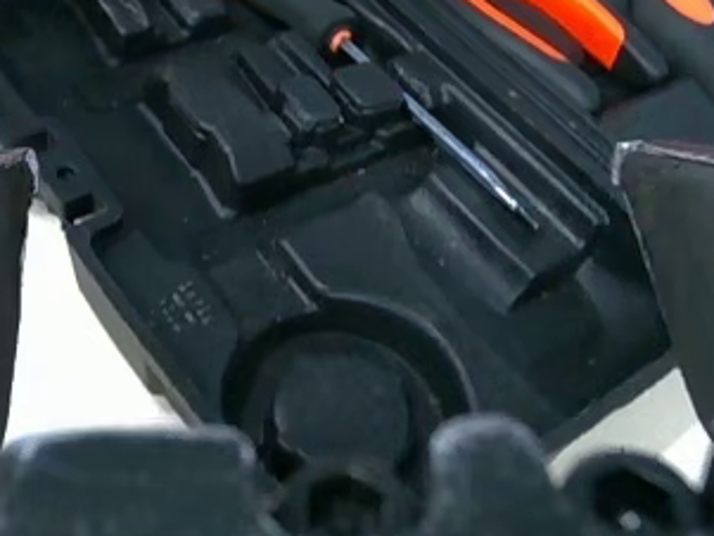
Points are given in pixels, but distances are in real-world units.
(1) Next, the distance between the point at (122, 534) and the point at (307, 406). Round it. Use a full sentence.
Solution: A string stretched from the point at (122, 534) to the point at (307, 406) would measure 18 cm.
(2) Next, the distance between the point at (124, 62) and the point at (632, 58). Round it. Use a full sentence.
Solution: A string stretched from the point at (124, 62) to the point at (632, 58) would measure 17 cm.
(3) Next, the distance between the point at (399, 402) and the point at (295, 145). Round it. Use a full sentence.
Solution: A string stretched from the point at (399, 402) to the point at (295, 145) would measure 8 cm.
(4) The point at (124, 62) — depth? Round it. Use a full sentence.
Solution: The range from the camera to the point at (124, 62) is 29 cm.
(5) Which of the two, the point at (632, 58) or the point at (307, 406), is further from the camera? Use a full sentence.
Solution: Of the two, the point at (632, 58) and the point at (307, 406), the farther is the point at (632, 58).
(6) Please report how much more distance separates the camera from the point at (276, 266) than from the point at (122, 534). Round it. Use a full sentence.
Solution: Relative to the point at (122, 534), the point at (276, 266) is further back by 20 cm.
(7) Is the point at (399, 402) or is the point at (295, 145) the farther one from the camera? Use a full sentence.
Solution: Between the point at (399, 402) and the point at (295, 145), the more distant from the lens is the point at (295, 145).
